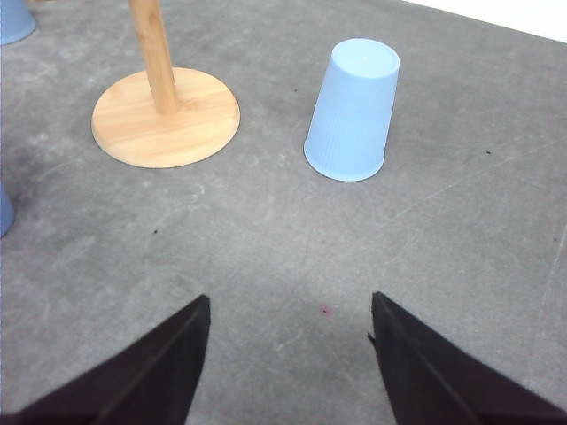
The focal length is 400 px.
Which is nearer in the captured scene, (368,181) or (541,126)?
(368,181)

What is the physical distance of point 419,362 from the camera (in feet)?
0.291

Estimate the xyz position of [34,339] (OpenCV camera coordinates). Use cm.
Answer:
(-18.1, 9.0, 28.3)

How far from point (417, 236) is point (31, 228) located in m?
0.331

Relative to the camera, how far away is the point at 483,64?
0.534m

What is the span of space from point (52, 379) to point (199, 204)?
17.1cm

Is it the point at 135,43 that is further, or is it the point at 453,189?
the point at 135,43

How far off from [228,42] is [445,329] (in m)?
0.432

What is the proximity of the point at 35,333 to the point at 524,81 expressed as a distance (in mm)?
588

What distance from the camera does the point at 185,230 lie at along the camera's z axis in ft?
1.137

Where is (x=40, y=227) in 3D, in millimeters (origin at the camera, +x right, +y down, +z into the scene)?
(-211, 13, 339)

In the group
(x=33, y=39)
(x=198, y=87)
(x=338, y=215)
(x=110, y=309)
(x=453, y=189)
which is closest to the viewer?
(x=110, y=309)

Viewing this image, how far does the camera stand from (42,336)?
285mm

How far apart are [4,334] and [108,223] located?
109 millimetres

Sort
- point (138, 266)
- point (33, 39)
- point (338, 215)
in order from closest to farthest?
point (138, 266), point (338, 215), point (33, 39)

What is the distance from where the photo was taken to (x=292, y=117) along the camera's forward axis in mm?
446

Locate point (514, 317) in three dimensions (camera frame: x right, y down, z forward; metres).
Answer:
(0.176, 0.084, 0.317)

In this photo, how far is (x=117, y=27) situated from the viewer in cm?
53.3

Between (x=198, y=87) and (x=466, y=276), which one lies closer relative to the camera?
(x=466, y=276)

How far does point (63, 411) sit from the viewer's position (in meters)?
0.068

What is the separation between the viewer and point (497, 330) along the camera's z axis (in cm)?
31.0

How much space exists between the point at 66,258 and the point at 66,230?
0.090 feet

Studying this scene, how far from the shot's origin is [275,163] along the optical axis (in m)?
0.402
